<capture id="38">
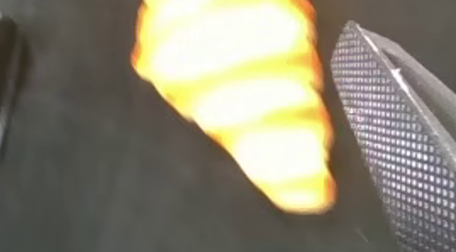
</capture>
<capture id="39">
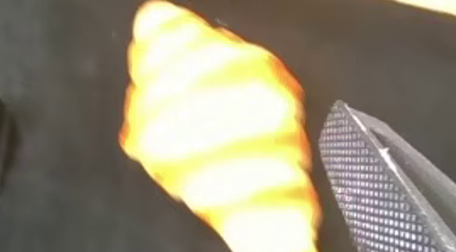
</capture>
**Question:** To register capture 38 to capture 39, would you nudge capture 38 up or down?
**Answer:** down

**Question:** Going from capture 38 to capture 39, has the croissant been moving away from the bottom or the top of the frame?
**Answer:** the top

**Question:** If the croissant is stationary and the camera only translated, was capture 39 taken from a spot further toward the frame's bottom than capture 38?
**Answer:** no

